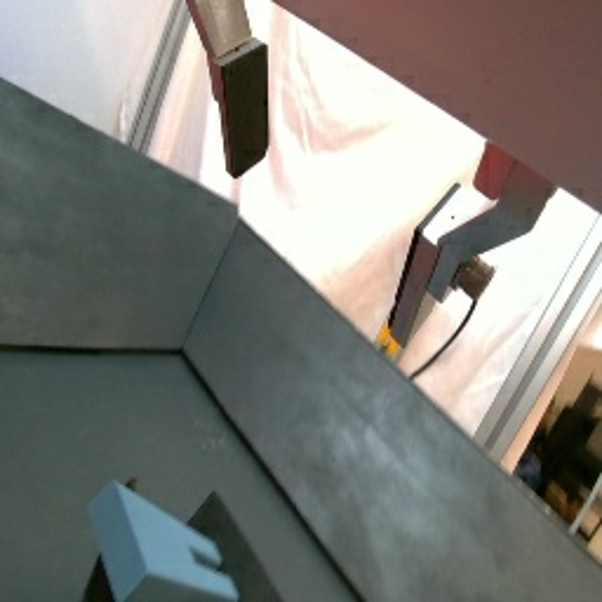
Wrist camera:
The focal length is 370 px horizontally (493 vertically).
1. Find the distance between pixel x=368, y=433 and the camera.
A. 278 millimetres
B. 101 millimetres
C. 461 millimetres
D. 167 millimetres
C. 461 millimetres
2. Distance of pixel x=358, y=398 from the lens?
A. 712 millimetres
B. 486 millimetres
B. 486 millimetres
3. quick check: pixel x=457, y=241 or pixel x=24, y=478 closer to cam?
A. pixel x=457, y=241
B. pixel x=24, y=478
A. pixel x=457, y=241
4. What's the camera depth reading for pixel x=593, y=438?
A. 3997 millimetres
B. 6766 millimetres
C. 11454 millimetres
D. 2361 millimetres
D. 2361 millimetres
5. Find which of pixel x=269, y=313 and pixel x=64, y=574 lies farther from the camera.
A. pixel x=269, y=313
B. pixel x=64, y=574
A. pixel x=269, y=313
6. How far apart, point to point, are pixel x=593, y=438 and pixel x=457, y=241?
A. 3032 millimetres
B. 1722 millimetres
A. 3032 millimetres
